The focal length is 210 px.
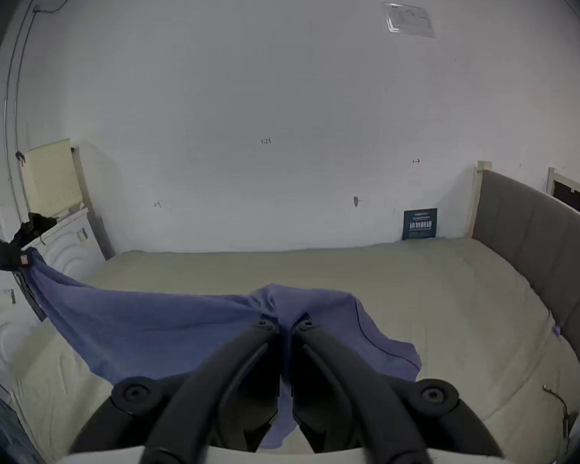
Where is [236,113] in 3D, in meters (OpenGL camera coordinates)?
(-0.214, 0.470, -0.717)

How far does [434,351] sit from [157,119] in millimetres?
1307

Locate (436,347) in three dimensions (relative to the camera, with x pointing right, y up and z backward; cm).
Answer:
(34.2, -27.7, -36.0)

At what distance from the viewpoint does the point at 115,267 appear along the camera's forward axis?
2.916 feet

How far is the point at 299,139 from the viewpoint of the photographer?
74.3 cm

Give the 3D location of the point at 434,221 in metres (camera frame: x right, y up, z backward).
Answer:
(0.670, 0.039, -0.810)

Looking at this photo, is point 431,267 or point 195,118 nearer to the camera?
point 431,267

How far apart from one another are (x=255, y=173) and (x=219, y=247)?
1.383 ft

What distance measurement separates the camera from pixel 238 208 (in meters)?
0.897

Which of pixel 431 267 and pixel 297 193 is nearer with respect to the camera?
pixel 431 267

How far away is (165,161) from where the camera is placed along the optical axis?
0.837m

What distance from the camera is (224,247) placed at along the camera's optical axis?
998 millimetres

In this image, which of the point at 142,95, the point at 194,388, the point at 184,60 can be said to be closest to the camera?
the point at 194,388

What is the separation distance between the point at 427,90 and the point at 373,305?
32.65 inches

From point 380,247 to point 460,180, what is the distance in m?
0.495

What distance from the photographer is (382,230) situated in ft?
2.829

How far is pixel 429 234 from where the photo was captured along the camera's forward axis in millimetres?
837

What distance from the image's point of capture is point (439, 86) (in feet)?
1.816

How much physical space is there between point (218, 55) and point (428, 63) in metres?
0.865

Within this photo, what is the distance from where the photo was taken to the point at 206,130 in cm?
75.9

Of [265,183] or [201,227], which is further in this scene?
[201,227]

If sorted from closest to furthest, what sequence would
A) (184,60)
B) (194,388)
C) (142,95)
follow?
(194,388) → (184,60) → (142,95)

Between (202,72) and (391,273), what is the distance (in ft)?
3.516
